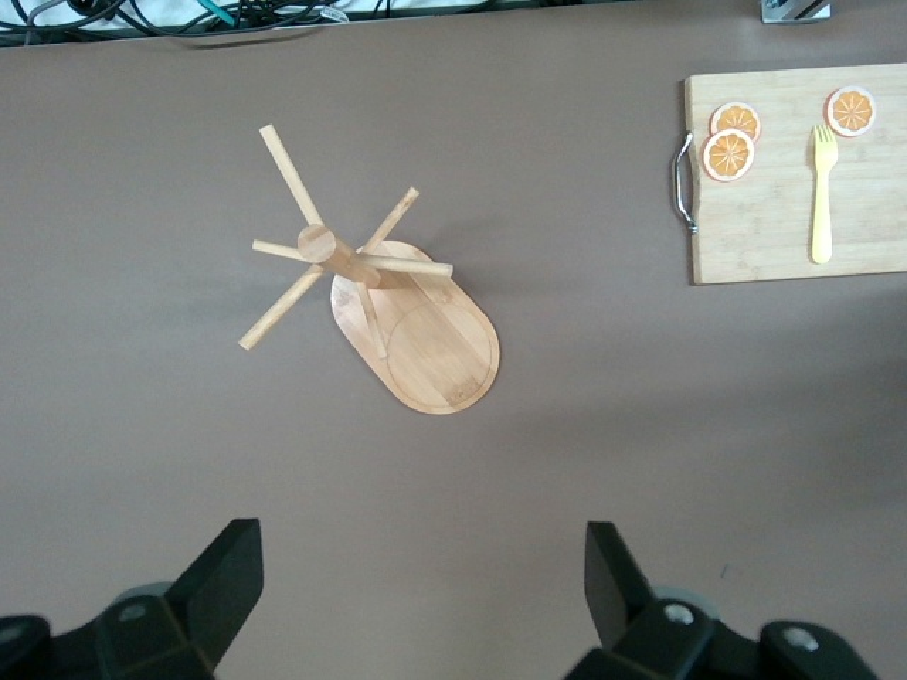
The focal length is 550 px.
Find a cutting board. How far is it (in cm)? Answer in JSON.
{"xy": [754, 220], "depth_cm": 63.1}
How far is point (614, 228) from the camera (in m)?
0.641
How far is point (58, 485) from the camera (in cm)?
62.5
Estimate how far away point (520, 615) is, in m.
0.656
